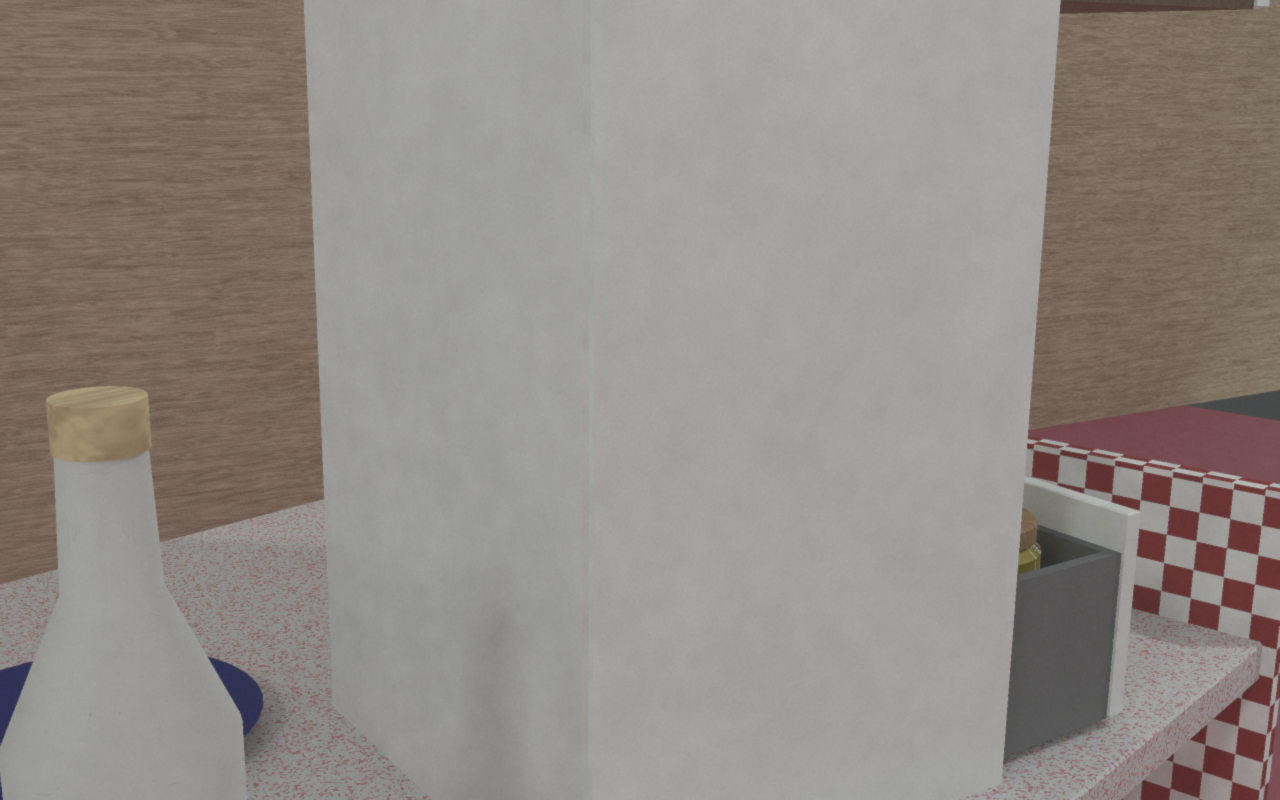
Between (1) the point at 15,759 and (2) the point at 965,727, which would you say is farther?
(2) the point at 965,727

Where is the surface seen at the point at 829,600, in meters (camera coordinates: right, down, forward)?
(0.095, 0.101, 0.727)

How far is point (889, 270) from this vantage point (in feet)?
2.313

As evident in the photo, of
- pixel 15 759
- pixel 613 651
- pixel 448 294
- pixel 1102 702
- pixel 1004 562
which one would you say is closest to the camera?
pixel 15 759

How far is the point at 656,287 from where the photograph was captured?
0.628 metres

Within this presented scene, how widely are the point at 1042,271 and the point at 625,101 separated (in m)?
4.167

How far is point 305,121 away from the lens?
3.290 m

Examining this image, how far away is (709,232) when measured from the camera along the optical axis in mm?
639

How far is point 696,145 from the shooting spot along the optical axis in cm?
62.6

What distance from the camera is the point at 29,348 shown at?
3.092 meters

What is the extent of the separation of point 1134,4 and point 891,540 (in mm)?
327

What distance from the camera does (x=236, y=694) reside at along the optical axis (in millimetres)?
907

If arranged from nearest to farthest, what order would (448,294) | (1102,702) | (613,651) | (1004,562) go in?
(613,651), (448,294), (1004,562), (1102,702)

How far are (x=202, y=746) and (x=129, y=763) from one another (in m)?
0.024

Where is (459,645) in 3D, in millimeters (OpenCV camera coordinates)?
(-94, 128, 756)

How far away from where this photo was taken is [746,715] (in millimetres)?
710

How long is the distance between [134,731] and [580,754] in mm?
257

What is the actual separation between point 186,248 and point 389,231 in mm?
2613

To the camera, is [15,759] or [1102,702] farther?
[1102,702]

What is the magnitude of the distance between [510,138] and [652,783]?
0.308 m

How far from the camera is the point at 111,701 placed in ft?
1.468

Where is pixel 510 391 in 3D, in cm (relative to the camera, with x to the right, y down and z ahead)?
(-6.1, -0.4, 67.6)

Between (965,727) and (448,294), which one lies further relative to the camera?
(965,727)
